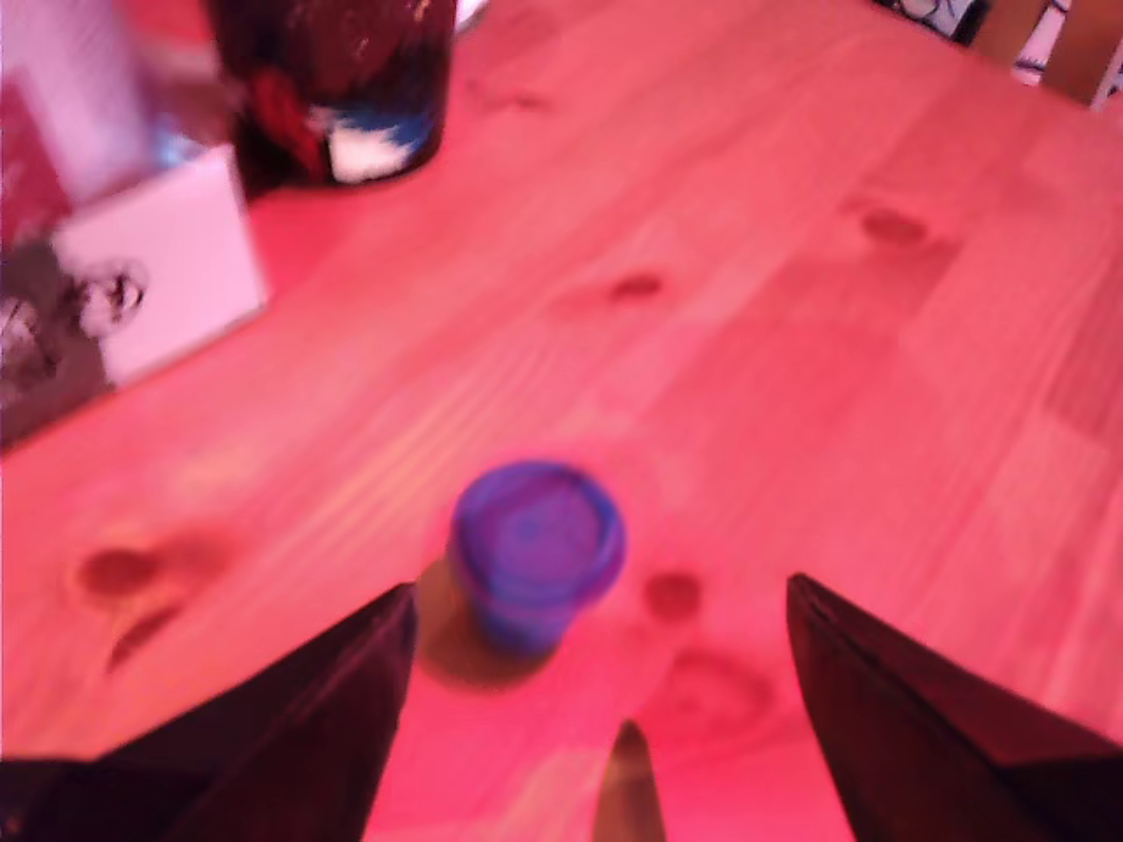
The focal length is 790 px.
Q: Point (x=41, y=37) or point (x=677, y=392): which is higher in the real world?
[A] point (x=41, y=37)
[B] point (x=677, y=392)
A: [A]
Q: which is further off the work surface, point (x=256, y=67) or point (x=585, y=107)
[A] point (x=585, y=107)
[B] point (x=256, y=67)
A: [B]
